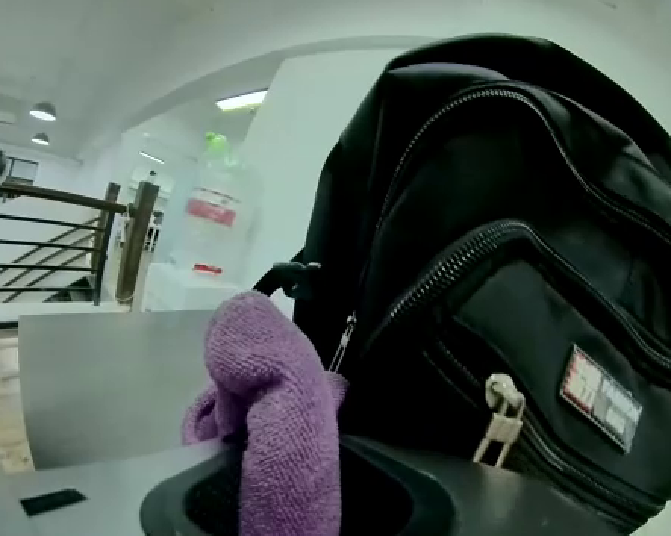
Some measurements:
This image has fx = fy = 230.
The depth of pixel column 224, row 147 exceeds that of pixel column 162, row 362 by 39.0 cm.
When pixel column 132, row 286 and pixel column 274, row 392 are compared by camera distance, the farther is pixel column 132, row 286.
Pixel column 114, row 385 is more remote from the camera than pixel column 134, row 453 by 8.0 cm.
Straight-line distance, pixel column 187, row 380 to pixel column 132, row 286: 206.5 cm.
